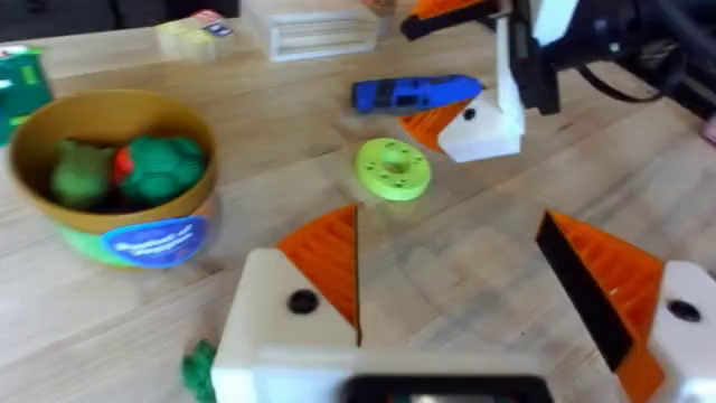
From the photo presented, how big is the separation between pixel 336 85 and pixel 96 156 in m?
0.344

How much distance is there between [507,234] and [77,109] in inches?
17.31

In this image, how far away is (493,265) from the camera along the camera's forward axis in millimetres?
437

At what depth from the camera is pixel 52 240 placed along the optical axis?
0.351 meters

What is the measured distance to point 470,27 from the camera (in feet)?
2.696

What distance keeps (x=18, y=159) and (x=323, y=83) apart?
37.9 cm

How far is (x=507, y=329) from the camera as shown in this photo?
392 mm

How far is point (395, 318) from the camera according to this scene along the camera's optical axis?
374 millimetres

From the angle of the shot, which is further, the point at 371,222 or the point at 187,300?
the point at 371,222

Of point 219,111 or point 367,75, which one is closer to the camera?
point 219,111

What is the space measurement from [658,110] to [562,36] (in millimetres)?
636

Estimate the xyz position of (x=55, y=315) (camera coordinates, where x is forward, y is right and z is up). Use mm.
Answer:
(314, -231, -84)

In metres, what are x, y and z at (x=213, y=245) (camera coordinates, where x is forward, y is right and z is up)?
(0.379, -0.132, -0.037)

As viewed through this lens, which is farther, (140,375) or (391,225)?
(391,225)

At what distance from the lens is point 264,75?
562 millimetres

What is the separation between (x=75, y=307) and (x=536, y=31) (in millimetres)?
404

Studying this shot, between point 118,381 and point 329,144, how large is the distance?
1.054 feet

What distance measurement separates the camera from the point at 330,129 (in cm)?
52.1

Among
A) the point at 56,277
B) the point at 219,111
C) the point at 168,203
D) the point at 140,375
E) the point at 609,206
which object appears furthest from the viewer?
the point at 609,206

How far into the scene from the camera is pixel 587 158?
60.7 cm

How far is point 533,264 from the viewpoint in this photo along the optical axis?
1.479 feet

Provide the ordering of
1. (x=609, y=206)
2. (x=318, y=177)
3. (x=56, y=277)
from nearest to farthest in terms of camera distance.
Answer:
(x=56, y=277) → (x=318, y=177) → (x=609, y=206)

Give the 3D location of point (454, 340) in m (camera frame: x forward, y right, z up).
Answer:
(0.374, 0.092, -0.124)
